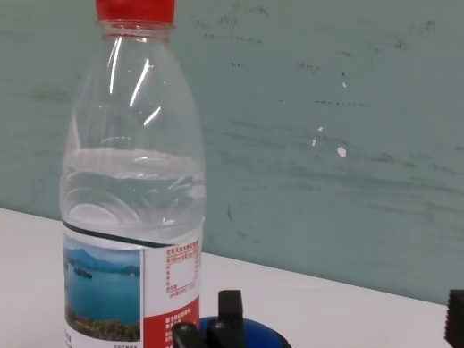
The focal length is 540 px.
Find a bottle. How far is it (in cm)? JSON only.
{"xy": [131, 185], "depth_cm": 21.2}
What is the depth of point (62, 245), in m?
0.57
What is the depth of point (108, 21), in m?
0.21
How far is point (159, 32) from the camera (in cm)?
21.6
